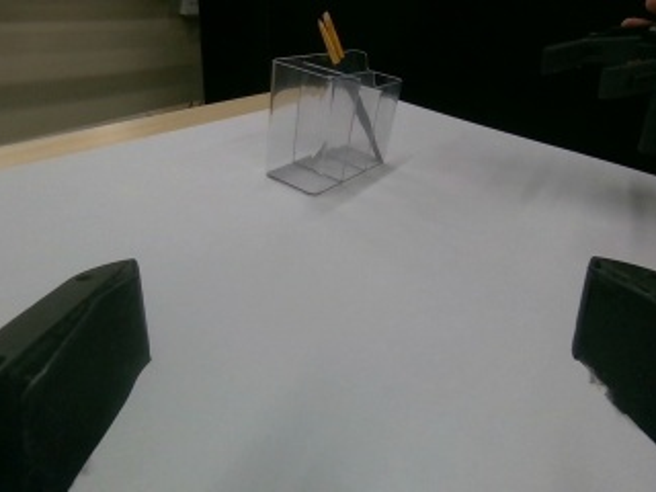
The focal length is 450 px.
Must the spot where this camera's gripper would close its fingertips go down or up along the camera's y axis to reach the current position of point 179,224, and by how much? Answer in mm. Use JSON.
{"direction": "up", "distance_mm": 23}

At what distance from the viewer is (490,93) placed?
0.90 metres

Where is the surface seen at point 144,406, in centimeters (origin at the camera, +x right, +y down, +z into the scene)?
(-8.0, 7.0, 19.1)

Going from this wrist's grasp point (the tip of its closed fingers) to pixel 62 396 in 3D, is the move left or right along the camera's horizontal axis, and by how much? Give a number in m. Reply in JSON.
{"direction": "left", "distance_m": 0.044}

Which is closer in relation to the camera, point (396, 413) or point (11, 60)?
point (396, 413)

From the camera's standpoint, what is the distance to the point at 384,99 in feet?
1.33

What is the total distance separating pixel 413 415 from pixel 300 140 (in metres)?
0.24

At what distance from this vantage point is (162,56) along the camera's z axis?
1.71 meters

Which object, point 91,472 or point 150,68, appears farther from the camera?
point 150,68

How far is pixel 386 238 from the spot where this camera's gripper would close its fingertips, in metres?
0.23

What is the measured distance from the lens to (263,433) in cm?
19.0

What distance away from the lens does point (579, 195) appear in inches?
18.35

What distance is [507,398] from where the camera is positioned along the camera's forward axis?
0.23 meters

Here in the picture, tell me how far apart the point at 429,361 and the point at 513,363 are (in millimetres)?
49

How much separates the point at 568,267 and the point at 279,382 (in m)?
0.25

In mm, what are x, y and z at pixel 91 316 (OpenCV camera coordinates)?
(-37, 11, 68)

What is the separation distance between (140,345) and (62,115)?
1700 mm

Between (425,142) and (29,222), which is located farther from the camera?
(425,142)

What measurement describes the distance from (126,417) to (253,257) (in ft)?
0.44

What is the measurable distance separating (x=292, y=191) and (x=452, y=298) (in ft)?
0.55

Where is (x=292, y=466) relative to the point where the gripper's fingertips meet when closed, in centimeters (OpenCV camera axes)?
(-2.1, 8.2, 6.6)

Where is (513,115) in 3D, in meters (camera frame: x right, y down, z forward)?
(0.366, -0.257, 0.885)

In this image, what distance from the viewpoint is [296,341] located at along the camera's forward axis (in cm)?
23.9

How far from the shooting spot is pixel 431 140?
552mm

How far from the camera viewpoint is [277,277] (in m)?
0.28

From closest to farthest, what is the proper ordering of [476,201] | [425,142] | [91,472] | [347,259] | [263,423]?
[91,472], [263,423], [347,259], [476,201], [425,142]

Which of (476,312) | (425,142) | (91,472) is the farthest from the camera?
(425,142)
